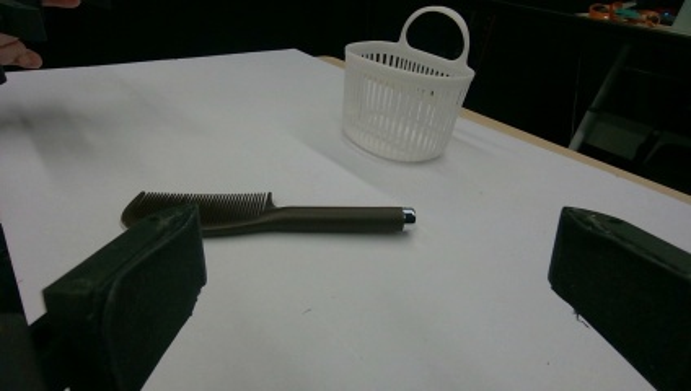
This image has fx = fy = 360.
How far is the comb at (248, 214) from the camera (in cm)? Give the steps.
Real size ≈ 21.7 cm
Edges: (123, 214), (414, 214)
Size in pixels = 414 − 123 = 291 px
Depth = focal length × real size / size in pixels = 360 × 21.7 / 291 = 26.8 cm
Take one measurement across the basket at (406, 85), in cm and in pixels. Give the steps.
Real size ≈ 12.5 cm
Edges: (344, 83), (470, 83)
Size in pixels = 470 − 344 = 126 px
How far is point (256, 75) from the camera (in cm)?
55.8
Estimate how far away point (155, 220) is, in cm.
7.3
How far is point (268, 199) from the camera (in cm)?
28.4
